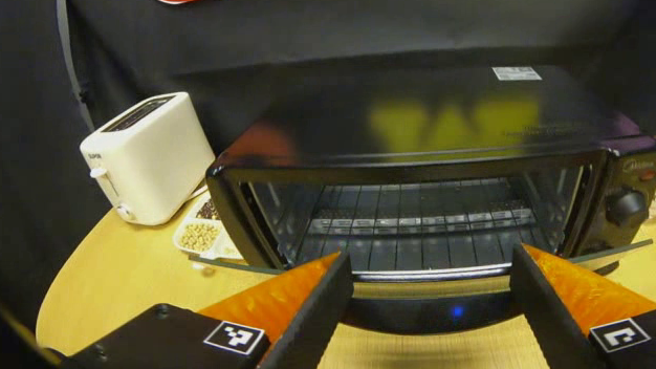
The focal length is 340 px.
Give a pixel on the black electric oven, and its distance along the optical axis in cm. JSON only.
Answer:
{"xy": [438, 121], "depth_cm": 21.5}

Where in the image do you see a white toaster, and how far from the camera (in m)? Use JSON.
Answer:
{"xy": [147, 158], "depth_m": 0.419}

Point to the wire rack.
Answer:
[418, 226]

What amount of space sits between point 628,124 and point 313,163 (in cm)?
21.6

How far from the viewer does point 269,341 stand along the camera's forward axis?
0.091 metres

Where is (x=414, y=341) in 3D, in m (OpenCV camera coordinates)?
(0.062, 0.162, 0.265)

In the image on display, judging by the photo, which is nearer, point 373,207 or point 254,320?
point 254,320

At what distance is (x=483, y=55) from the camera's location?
451 mm

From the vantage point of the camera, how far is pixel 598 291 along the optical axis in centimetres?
8.4

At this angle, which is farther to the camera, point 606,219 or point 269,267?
point 269,267

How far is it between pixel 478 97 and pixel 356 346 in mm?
270

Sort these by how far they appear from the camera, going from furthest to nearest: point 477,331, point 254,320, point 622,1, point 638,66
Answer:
point 638,66, point 622,1, point 477,331, point 254,320

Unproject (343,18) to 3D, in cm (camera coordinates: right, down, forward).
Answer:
(1.0, -28.8, 46.6)

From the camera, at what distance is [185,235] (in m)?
0.422

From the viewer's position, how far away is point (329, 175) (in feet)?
0.637

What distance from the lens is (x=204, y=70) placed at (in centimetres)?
56.4

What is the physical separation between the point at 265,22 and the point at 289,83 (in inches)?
4.92

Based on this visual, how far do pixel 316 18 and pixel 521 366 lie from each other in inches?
22.41

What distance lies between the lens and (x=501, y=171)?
0.545 ft

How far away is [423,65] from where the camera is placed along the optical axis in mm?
481
